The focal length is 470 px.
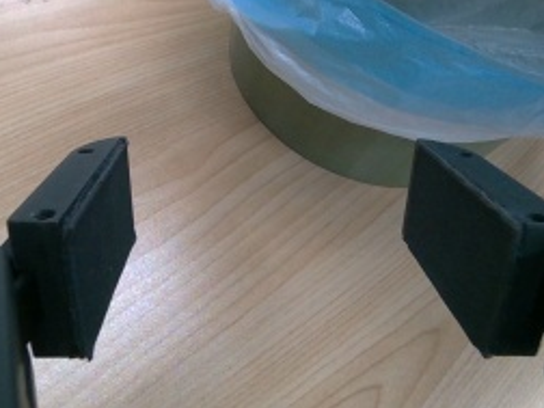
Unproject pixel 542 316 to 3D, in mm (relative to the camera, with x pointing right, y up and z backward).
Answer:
(45, -19, -81)

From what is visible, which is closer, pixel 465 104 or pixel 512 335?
pixel 512 335

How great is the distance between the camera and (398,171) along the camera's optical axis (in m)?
0.230

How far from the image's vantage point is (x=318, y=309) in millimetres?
202

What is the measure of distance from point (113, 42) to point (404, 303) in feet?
0.647

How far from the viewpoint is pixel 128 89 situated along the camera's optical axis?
0.756 ft

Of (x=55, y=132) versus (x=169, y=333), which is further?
(x=55, y=132)

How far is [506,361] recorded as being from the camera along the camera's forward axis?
0.214 metres

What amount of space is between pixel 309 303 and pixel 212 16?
17.7cm

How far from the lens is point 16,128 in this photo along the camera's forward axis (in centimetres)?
20.4

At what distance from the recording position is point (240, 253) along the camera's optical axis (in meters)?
0.205

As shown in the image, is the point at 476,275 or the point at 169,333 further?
the point at 169,333

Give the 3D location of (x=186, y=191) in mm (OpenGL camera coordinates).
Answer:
(-39, 6, -212)

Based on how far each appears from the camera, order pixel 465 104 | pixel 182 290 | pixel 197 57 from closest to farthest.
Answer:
pixel 465 104 → pixel 182 290 → pixel 197 57

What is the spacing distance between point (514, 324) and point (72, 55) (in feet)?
0.751

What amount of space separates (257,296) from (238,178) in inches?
2.28

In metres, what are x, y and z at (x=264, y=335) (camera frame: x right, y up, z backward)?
(-0.003, -0.053, -0.190)

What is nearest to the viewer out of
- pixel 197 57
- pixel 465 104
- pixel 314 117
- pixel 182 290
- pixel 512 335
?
pixel 512 335

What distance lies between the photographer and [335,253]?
8.54 inches

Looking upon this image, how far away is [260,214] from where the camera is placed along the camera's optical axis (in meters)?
0.216

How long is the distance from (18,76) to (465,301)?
21.9cm

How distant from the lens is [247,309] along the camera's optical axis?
0.194 m

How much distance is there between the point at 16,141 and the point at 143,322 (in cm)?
10.1
